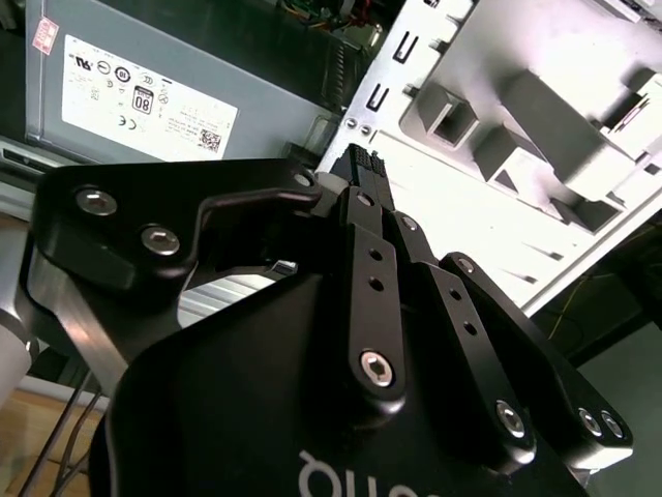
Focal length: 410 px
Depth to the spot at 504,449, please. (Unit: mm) 68 mm
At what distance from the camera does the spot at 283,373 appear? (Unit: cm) 6.9 cm
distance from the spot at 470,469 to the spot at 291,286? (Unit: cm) 4.8 cm
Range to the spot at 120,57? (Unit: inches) 7.1 in
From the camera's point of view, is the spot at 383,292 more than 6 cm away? yep
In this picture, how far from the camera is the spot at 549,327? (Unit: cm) 170.3 cm
